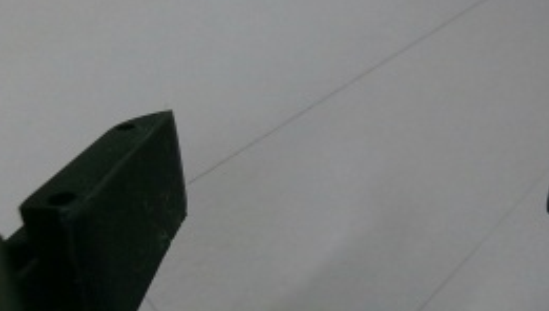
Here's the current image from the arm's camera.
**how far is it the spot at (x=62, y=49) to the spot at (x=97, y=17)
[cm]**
2.8 cm.

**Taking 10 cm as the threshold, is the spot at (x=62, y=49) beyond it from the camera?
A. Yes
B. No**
A

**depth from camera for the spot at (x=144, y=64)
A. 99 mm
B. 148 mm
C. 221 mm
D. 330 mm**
C

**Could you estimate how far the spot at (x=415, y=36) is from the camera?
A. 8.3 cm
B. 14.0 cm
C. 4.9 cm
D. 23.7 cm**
D

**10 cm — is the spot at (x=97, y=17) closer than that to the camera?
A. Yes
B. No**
B

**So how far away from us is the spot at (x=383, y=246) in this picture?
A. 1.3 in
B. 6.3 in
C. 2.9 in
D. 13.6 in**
B

